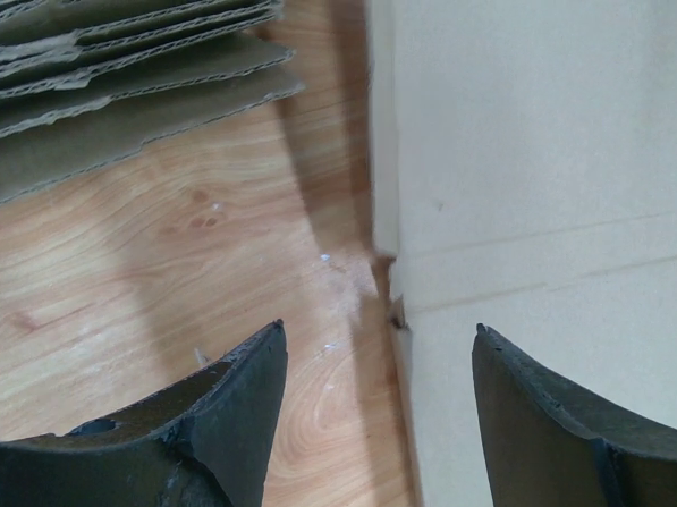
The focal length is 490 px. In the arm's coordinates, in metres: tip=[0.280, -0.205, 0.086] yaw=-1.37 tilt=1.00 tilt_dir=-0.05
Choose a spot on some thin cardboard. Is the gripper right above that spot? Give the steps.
Thin cardboard: pixel (567, 129)
Spot straight below the gripper: (318, 324)
Offset right in the image ≈ 0.118 m
Offset up in the image ≈ 0.096 m
Image right, in the arm's axes = (cos(yaw), sin(yaw)) = (cos(-1.37), sin(-1.37)) = (0.199, -0.980)
Image up, in the arm's axes = (-sin(yaw), cos(yaw)) = (0.980, 0.199)
Move = offset right · image right + offset up · image up = 0.118 · (0.199, -0.980) + 0.096 · (0.980, 0.199) = (0.118, -0.097) m
New position = tip + move = (0.280, -0.205) + (0.118, -0.097) = (0.398, -0.302) m
Length of the move = √(0.118² + (-0.097)²) = 0.153 m
Lined up (within 0.02 m)? 0.153 ≥ 0.02, so no
